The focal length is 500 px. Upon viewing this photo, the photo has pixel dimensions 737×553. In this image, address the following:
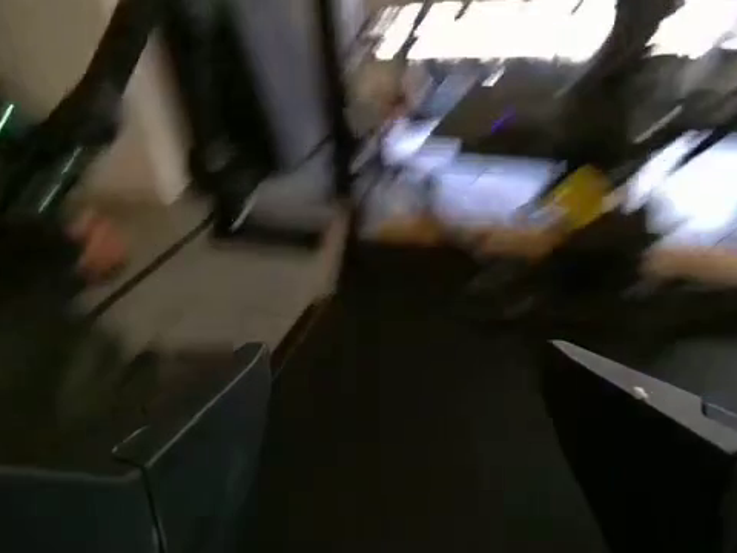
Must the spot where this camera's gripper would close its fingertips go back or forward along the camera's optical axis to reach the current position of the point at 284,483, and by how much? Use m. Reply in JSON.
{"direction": "forward", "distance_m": 0.403}

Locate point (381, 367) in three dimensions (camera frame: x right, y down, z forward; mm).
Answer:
(17, 119, 650)

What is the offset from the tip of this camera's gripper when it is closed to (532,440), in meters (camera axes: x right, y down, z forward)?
(0.167, 0.158, 0.429)

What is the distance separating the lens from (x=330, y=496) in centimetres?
49.5

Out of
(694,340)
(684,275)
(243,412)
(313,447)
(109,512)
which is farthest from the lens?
(684,275)

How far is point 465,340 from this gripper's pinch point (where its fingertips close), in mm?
597

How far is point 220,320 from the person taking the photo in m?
0.773

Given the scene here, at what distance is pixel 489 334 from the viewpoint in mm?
695

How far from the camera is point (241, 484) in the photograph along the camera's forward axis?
0.295 feet

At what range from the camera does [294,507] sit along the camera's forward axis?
488 millimetres

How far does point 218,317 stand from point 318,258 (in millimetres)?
182

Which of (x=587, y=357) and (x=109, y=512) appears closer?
(x=109, y=512)

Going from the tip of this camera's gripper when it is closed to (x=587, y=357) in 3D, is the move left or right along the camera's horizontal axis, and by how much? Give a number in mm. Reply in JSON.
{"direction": "right", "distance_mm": 32}

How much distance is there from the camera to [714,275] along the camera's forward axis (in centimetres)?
77.4

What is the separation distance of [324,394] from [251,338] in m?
0.167

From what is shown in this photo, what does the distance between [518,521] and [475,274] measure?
43.8cm

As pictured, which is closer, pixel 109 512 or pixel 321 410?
pixel 109 512

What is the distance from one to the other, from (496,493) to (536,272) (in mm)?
420

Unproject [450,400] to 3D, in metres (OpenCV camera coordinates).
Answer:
(0.098, 0.147, 0.595)

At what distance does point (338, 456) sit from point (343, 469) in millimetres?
17

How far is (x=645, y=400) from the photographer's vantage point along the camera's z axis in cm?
7.5

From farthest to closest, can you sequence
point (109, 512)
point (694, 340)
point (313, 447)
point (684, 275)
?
1. point (684, 275)
2. point (694, 340)
3. point (313, 447)
4. point (109, 512)

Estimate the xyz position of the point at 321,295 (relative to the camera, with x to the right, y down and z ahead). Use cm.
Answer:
(-7.5, 3.1, 80.8)

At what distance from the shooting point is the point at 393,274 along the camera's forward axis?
0.848 m

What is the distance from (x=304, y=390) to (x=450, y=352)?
0.199 metres

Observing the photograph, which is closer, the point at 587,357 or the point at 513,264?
the point at 587,357

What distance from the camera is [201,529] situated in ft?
0.238
